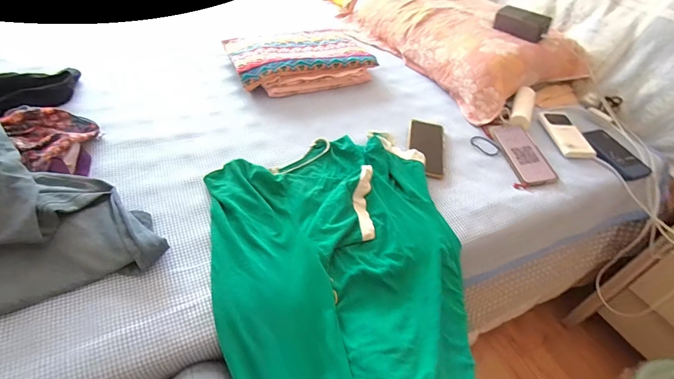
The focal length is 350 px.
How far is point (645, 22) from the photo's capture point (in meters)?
0.826

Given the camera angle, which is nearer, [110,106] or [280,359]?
[280,359]

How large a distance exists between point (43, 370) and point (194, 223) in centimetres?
24.7

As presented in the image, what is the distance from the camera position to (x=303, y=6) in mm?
1319

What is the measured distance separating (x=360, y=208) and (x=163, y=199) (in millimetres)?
332

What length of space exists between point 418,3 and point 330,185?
0.717m

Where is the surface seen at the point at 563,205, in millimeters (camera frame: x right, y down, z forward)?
(447, 32, 684)

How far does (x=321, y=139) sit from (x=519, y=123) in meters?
0.456

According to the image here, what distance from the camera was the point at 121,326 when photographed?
0.443m

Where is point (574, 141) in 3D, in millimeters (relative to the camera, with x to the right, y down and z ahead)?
(518, -105, 759)

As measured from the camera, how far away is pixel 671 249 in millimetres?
747

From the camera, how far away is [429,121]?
0.815 meters

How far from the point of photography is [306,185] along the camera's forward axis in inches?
24.75

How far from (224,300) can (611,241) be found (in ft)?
3.026

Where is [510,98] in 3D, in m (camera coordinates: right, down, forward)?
(0.435, -0.228, 0.872)

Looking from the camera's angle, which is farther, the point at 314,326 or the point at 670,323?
the point at 670,323

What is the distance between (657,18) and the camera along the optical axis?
2.654ft

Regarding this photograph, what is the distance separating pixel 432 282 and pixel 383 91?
545 millimetres

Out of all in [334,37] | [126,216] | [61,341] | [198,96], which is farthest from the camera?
[334,37]

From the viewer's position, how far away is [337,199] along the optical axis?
1.911 ft

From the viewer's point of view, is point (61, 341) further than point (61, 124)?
No

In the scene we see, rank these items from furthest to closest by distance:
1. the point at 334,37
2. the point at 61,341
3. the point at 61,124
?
the point at 334,37, the point at 61,124, the point at 61,341

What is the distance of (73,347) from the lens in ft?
1.355
